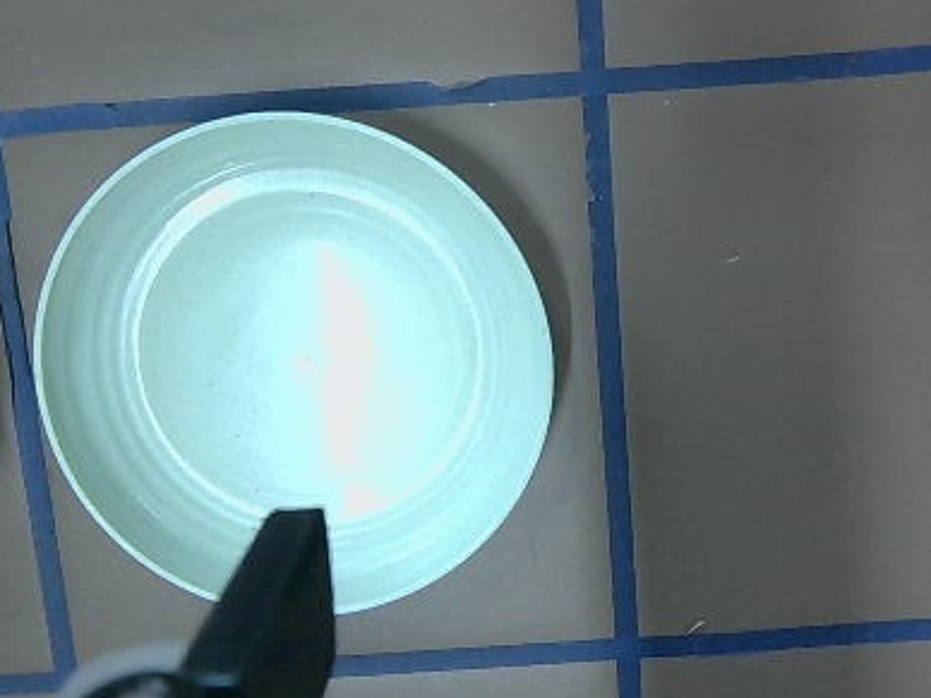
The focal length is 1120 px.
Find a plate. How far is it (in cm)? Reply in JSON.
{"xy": [291, 320], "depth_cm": 44.6}
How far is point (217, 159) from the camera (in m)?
0.43
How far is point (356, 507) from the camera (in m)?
0.46
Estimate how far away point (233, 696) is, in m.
0.11
